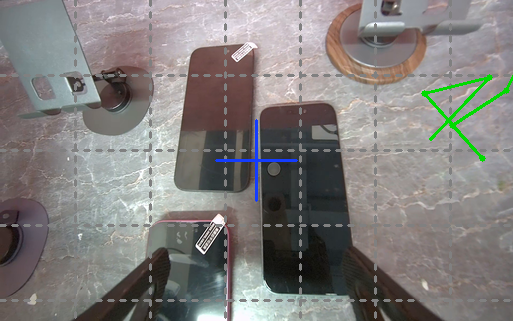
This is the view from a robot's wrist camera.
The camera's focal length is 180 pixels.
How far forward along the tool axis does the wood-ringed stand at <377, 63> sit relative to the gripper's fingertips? 12.8 cm
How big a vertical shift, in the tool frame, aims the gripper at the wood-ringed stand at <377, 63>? up by 8.4 cm
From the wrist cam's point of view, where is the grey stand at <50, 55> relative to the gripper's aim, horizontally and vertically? left by 15.6 cm, up by 9.0 cm
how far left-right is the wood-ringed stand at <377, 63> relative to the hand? right by 12.1 cm
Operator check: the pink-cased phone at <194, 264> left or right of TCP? left
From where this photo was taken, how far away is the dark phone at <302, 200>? 14.9 cm
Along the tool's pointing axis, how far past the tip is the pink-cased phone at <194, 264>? 3.1 cm
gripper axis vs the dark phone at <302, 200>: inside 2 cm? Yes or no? no
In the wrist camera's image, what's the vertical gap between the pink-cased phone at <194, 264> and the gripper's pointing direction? down by 4.9 cm
